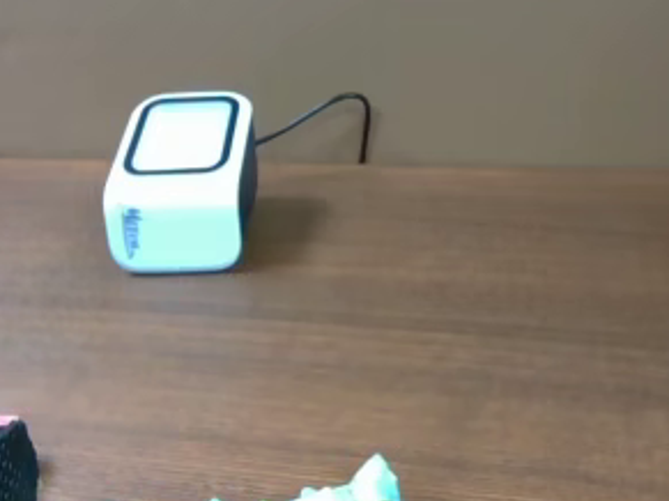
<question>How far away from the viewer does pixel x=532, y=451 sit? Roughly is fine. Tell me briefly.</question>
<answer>The distance between the lens and pixel x=532, y=451 is 0.34 metres.</answer>
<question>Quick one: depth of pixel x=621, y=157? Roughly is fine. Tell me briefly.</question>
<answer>The camera sees pixel x=621, y=157 at a depth of 0.59 metres.</answer>
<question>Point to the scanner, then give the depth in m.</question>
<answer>x=182, y=185, 0.49 metres</answer>
